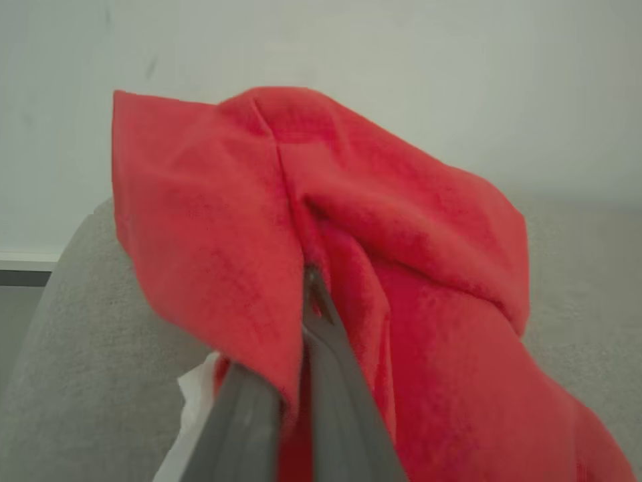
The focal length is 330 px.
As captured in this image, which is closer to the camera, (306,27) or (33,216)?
(306,27)

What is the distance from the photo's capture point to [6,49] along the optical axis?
25.1 centimetres

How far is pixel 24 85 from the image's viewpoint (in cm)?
27.0

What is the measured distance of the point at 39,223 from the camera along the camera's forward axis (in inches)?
14.57

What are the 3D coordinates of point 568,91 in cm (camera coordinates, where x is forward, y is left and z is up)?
(33.5, -24.6, 14.9)

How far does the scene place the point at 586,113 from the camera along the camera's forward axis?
35.4 cm

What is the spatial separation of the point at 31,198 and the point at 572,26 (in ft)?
1.84

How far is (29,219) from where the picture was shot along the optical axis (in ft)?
1.20

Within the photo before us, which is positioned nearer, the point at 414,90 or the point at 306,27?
the point at 306,27

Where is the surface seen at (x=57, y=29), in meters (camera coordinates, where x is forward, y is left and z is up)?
(0.248, 0.205, 0.165)

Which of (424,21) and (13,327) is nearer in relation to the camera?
(424,21)

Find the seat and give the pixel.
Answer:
[615,280]

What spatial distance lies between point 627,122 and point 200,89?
1.478ft

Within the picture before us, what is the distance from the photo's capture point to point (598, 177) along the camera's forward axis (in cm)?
41.9

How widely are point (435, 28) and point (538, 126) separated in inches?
6.53

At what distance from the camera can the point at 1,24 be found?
23.9cm

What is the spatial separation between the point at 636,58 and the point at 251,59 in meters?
0.36

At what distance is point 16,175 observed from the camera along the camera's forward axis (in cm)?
32.5
